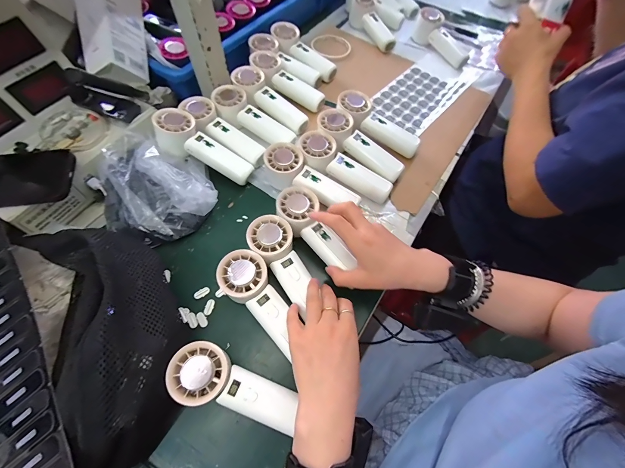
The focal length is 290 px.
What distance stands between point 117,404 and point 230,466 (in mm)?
131

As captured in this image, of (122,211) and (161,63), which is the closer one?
(122,211)

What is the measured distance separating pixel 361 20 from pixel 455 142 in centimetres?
39.4

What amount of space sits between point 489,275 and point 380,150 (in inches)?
9.43

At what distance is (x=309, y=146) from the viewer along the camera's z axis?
441 millimetres

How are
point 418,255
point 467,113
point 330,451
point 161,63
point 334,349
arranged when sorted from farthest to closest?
point 467,113
point 161,63
point 418,255
point 334,349
point 330,451

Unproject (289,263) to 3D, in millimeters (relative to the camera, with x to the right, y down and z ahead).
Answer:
(-29, 37, 359)

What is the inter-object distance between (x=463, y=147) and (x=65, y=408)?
63.6cm

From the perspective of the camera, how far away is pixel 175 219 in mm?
396

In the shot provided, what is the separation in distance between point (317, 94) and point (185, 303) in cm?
41.9

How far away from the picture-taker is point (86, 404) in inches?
9.55

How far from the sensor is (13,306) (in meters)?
0.29

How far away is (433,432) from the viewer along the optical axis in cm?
34.3

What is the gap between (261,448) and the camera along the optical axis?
0.30 meters

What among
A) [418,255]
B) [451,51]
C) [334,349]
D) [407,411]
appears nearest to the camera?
[334,349]

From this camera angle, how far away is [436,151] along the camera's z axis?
1.715 ft

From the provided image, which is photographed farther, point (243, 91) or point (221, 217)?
point (243, 91)

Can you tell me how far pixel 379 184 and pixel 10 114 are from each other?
1.760 ft

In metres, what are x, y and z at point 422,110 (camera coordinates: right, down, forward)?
(0.214, -0.242, 0.562)

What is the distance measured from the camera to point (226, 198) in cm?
45.1

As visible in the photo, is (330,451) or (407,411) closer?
(330,451)

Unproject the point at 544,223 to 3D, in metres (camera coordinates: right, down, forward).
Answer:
(0.365, -0.016, 0.451)

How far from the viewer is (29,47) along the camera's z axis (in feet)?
1.31
